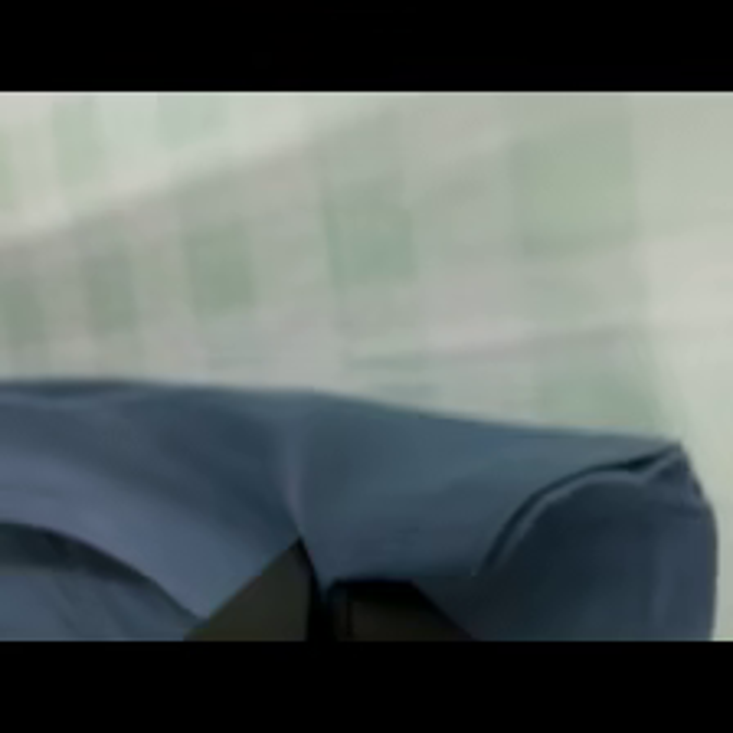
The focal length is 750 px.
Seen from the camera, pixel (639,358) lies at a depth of 24.1 cm.
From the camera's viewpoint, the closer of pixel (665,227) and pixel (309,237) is pixel (665,227).
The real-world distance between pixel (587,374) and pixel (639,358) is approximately 1.7 cm.
